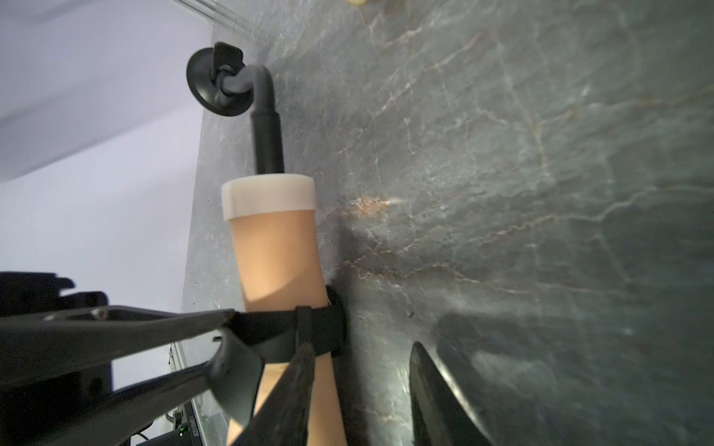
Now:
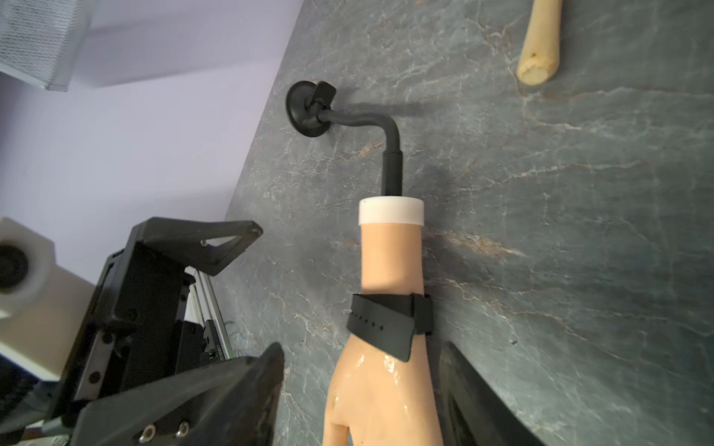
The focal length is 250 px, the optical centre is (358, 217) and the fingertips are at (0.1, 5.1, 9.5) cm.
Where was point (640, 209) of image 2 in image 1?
[493, 89]
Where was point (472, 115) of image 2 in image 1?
[334, 69]
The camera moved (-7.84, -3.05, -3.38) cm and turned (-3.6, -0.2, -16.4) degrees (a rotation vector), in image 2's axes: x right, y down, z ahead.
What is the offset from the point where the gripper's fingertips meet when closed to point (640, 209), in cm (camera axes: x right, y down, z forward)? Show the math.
Same point in image 1: (493, 89)
Lens distortion: small
With the camera's turn undone = (493, 89) rotated by (3.6, 0.2, 16.4) degrees = (532, 114)
Disparity in x = 532 - 640 = -108 px
Pixels from centre = 532 - 358 = 174 px
Depth = (focal length * move right - pixels from centre * move ahead) / disparity = (250 * (-7.84) - 174 * (-3.38)) / (-108) = (-1960 - (-588.12)) / (-108) = -1371.88 / (-108) = 12.7 cm
Right of the camera = (x - centre x) * depth / focal length = (640 - 358) * 12.7 / 250 = 14.3 cm
Down from the camera = (y - centre y) * depth / focal length = (209 - 217) * 12.7 / 250 = -0.4 cm
Offset = (right, down, depth) - fingertips = (14.3, -0.4, 12.7) - (0.1, 5.1, 9.5) = (14.2, -5.5, 3.2) cm
Between the fingers? no
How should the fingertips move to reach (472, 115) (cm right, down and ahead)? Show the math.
Same point in image 1: (334, 69)
Lens distortion: small
With the camera's turn undone = (334, 69) rotated by (3.6, 0.2, 16.4) degrees = (381, 46)
Disparity in x = 381 - 472 = -91 px
Pixels from centre = 381 - 358 = 23 px
Depth = (focal length * move right - pixels from centre * move ahead) / disparity = (250 * (-7.84) - 23 * (-3.38)) / (-91) = (-1960 - (-77.74)) / (-91) = -1882.26 / (-91) = 20.7 cm
Right of the camera ~ 9.4 cm
Down from the camera ~ -7.8 cm
Offset = (right, down, depth) - fingertips = (9.4, -7.8, 20.7) - (0.1, 5.1, 9.5) = (9.3, -12.9, 11.2) cm
Between the fingers? no
